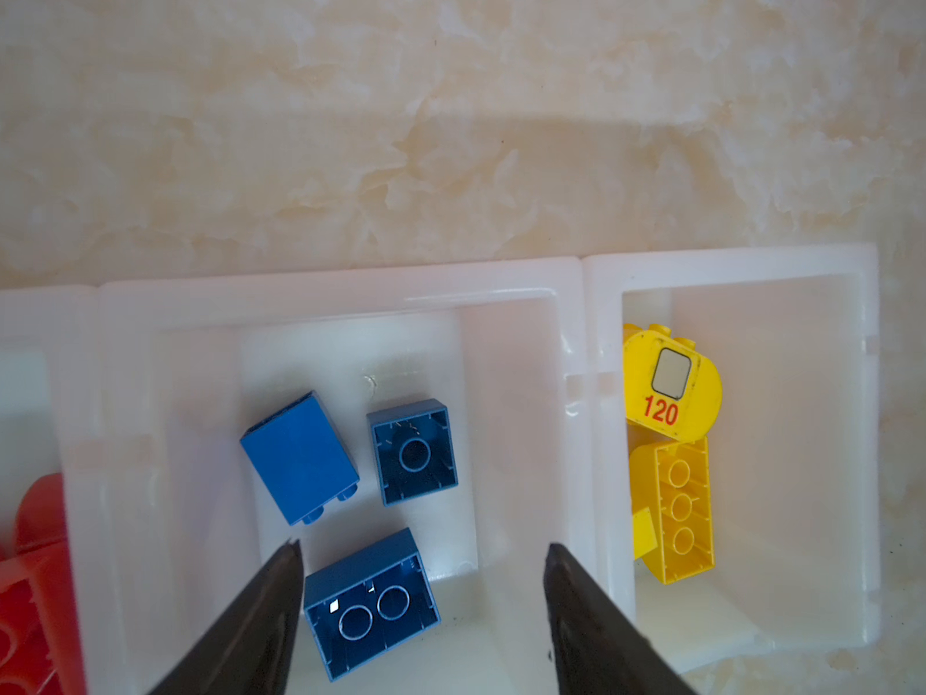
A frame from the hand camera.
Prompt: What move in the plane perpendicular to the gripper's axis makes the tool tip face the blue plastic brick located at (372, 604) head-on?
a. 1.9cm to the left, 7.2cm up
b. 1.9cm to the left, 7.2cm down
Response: b

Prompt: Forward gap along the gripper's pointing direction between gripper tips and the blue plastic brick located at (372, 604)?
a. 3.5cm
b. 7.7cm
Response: a

